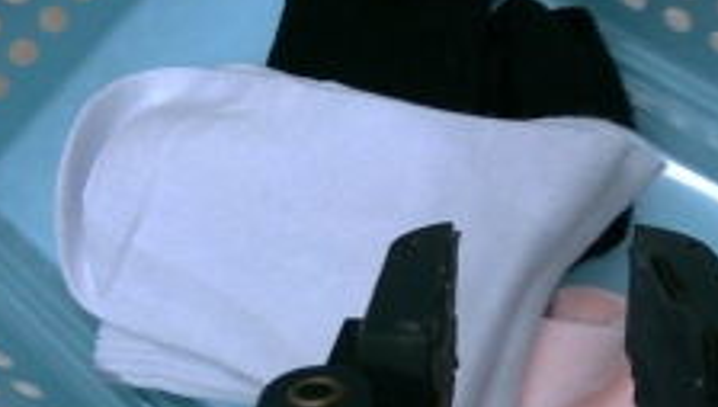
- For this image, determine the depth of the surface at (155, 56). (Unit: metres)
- 0.270 metres
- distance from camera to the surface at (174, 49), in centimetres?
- 26.8 centimetres
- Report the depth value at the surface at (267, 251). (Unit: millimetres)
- 194 millimetres
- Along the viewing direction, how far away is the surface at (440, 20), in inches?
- 8.4 inches
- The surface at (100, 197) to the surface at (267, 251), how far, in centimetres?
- 5.2 centimetres
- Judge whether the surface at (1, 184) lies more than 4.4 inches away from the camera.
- yes
